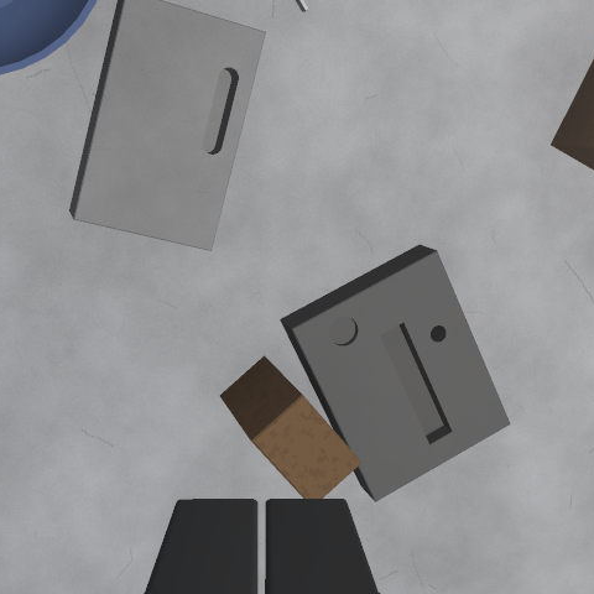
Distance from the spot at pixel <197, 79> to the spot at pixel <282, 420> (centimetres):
15
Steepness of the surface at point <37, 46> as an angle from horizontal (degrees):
68
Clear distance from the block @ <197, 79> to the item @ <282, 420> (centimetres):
7
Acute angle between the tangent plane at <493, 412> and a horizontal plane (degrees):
0
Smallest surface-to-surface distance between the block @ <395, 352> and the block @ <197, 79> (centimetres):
6
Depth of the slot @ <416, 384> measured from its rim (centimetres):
1
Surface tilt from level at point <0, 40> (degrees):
48
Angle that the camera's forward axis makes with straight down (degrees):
19
